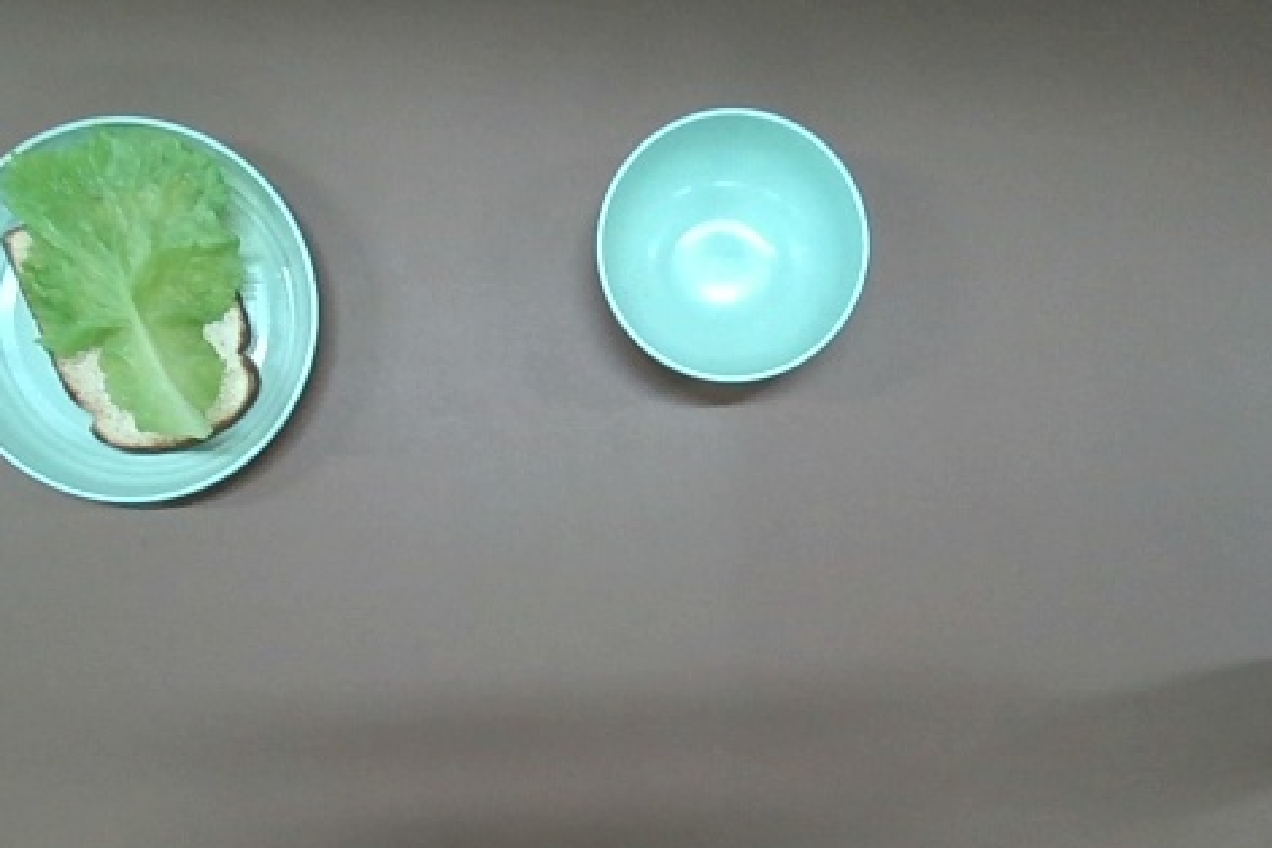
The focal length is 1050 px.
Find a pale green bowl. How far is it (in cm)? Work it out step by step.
Pixel: (733, 222)
Opposite edges: (733, 109), (733, 382)
Size in the image = 382 − 109 = 273 px
Actual size ≈ 13.4 cm
Distance from the camera = focal length × actual size / size in the image = 1050 × 13.4 / 273 = 51.5 cm
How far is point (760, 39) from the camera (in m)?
0.563
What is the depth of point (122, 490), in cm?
55.2
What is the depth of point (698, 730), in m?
0.582
